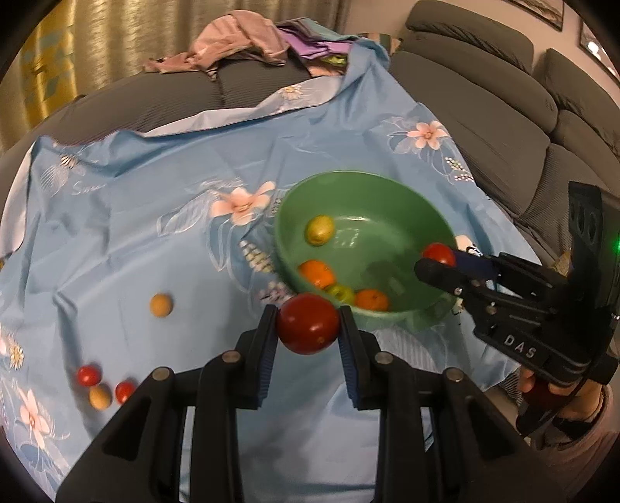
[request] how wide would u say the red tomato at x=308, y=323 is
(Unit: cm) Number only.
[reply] 2.8
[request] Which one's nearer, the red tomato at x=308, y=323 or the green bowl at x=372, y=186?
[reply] red tomato
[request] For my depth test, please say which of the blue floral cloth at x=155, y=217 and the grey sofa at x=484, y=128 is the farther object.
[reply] grey sofa
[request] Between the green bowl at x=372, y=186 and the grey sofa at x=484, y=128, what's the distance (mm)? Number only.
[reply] 570
